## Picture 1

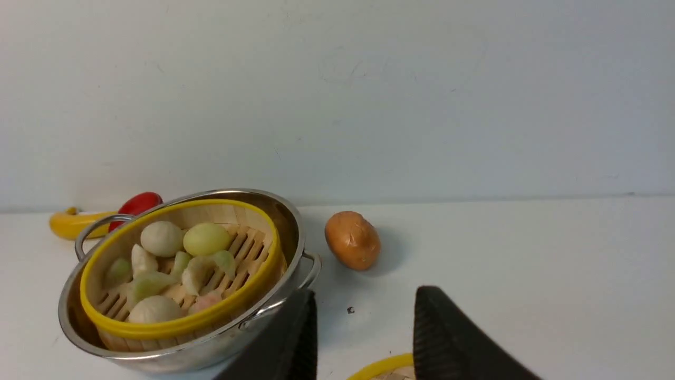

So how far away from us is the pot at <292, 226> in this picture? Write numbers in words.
Fifty-eight centimetres.
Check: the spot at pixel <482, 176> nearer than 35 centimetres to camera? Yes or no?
No.
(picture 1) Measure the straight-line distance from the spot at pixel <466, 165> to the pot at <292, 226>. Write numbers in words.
Twenty-five centimetres.
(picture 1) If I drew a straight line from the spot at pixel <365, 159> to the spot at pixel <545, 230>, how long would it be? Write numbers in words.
Twenty-five centimetres.
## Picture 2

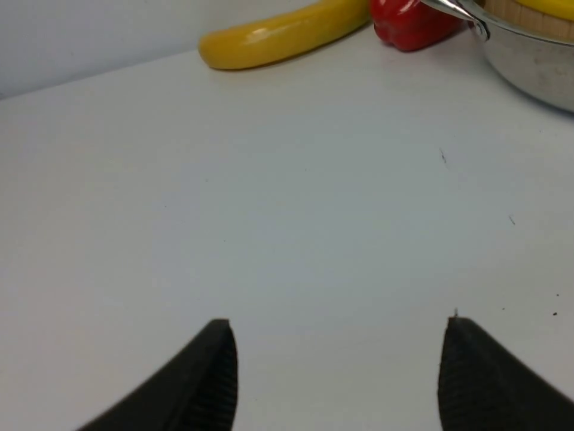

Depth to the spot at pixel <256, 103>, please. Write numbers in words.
Forty-six centimetres.
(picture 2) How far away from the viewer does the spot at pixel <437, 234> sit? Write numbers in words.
Thirty-one centimetres.
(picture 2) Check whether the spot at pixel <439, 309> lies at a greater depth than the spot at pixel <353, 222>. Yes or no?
No.
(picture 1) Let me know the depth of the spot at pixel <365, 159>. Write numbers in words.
Sixty-seven centimetres.
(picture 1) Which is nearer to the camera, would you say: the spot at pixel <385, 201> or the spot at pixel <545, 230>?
The spot at pixel <545, 230>.
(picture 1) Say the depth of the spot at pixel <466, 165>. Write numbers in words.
Sixty-four centimetres.
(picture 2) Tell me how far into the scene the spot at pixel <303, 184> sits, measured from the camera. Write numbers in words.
Thirty-seven centimetres.
